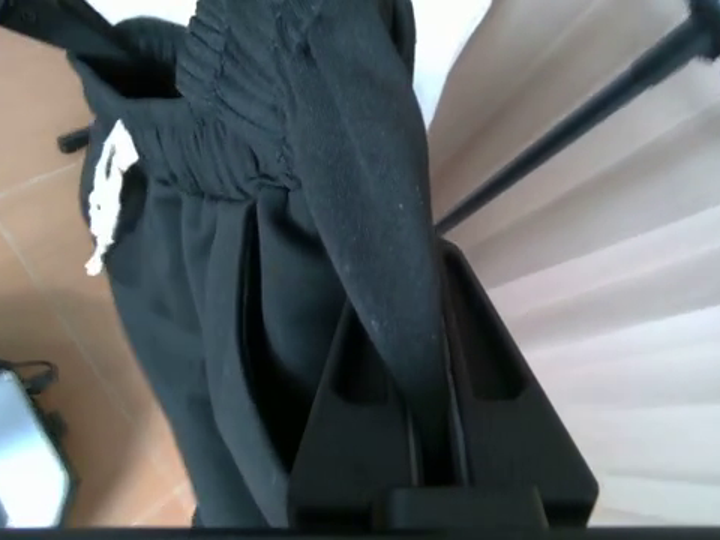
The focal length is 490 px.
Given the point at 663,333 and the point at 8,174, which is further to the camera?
the point at 8,174

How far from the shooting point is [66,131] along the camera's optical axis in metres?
1.29

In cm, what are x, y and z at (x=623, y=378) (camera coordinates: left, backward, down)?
(-54.9, -98.5, 22.7)

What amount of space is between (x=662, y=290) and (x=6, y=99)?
1.57 metres

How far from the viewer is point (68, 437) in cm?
108.3

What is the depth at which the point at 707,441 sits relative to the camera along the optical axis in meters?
0.90

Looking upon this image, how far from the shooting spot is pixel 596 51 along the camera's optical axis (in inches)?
26.61

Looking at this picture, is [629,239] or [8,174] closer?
[629,239]

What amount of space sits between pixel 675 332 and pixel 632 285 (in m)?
0.11

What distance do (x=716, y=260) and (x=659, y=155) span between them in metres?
0.18

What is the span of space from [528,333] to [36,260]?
119.4 cm

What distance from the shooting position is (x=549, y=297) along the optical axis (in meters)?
1.03

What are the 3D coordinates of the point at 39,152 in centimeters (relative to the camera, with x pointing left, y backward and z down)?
(81.8, -125.2, -30.1)

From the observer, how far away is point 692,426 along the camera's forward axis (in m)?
0.91

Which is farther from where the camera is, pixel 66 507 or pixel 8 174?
pixel 8 174

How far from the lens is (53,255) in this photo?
1187mm

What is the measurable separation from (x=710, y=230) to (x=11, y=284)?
1397mm

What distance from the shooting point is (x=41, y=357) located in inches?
43.78

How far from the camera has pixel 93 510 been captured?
105.9 cm

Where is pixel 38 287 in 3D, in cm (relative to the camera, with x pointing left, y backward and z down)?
(75.7, -115.4, 4.1)

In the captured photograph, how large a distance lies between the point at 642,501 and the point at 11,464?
136.7cm
